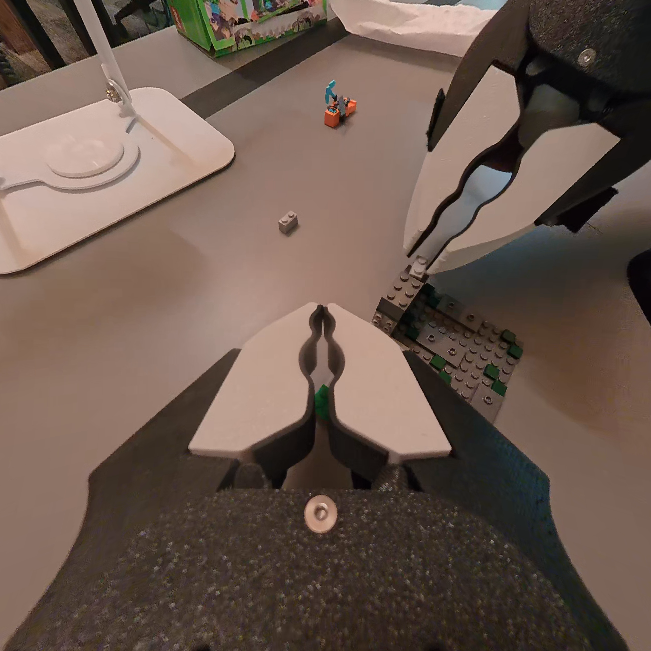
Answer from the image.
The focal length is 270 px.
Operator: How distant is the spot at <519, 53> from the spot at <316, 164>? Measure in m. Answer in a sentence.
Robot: The direct distance between the spot at <316, 164> and the spot at <519, 53> works out to 0.181 metres.
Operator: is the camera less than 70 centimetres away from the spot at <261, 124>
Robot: yes
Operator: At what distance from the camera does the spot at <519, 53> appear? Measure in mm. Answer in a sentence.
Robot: The spot at <519, 53> sits 123 millimetres from the camera.
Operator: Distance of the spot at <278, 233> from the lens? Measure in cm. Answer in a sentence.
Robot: Looking through the camera, the spot at <278, 233> is about 23.3 centimetres away.
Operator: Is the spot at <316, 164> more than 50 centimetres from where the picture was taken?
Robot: no
